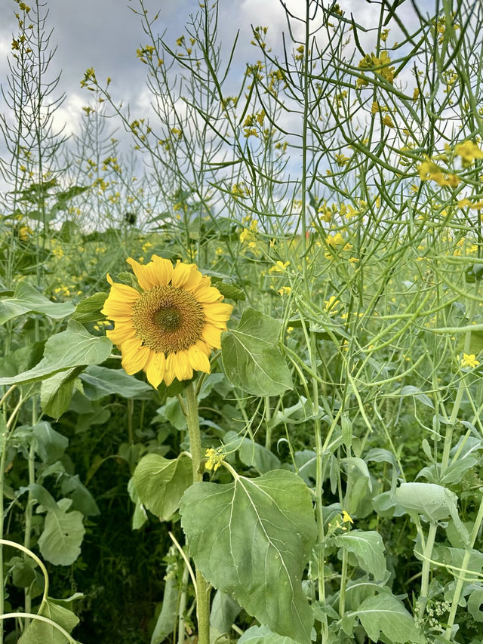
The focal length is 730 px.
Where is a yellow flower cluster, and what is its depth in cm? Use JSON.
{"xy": [437, 174], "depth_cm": 58.0}
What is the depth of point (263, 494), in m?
0.838
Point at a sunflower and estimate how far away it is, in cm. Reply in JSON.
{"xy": [167, 320], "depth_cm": 84.9}
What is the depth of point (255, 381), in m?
0.849
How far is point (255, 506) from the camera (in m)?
0.819
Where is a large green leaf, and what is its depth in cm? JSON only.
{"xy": [255, 355], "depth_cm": 86.0}
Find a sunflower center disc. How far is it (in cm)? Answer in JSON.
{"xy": [168, 318], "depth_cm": 84.9}
